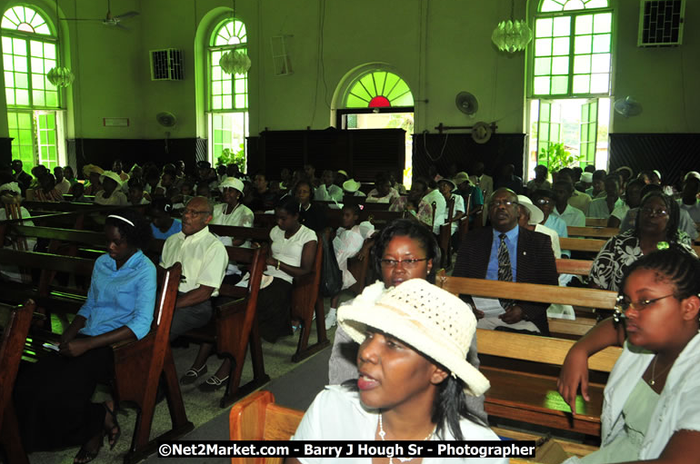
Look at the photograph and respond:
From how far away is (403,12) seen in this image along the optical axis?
1339 cm

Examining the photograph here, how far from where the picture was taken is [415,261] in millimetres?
2545

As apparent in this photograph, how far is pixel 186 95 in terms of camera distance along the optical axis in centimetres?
1661

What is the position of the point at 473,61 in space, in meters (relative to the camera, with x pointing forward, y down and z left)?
(12.85, -3.79, -2.73)

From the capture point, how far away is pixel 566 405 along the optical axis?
100 inches

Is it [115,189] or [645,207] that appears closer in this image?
[645,207]

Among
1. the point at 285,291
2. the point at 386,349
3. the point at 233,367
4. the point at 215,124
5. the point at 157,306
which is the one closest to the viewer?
the point at 386,349

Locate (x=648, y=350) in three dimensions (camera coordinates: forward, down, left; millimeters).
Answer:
(1797, 367, -927)

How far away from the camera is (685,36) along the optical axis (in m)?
11.1

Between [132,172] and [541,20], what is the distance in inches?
367

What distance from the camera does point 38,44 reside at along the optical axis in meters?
14.8

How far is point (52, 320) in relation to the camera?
529 centimetres

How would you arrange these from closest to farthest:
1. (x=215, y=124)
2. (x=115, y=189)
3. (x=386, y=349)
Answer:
(x=386, y=349) < (x=115, y=189) < (x=215, y=124)

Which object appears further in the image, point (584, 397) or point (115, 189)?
point (115, 189)

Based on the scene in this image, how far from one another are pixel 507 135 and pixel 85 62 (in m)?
11.2

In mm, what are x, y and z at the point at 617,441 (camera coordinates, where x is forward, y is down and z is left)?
(1895, 687, -875)

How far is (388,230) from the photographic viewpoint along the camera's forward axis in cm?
263

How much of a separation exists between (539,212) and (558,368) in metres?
1.87

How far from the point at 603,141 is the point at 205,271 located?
425 inches

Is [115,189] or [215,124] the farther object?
[215,124]

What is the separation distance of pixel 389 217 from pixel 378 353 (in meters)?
5.33

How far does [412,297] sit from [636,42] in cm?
1220

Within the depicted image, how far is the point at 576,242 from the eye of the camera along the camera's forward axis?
4.78 meters
